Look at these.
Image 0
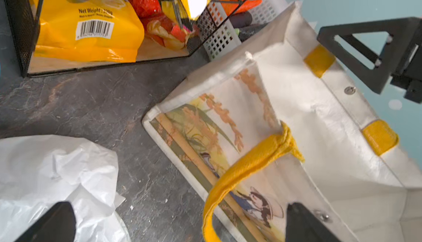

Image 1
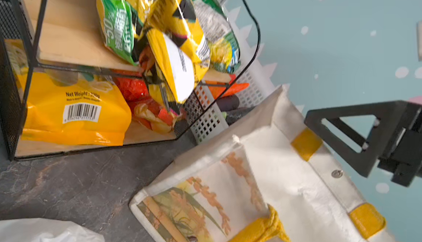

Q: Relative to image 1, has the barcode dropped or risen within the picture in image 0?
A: risen
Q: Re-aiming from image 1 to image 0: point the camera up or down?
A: down
